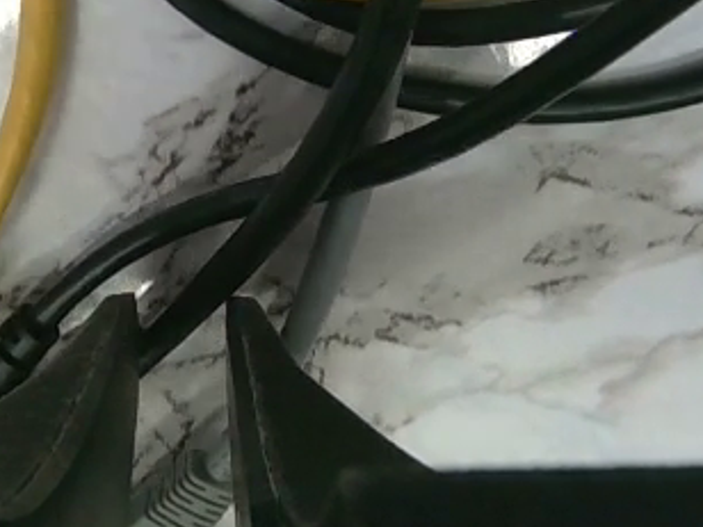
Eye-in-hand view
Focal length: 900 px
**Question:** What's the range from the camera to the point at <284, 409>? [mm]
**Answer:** 97 millimeters

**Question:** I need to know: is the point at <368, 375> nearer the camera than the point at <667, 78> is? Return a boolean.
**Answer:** False

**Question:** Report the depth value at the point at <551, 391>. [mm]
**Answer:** 170 millimeters

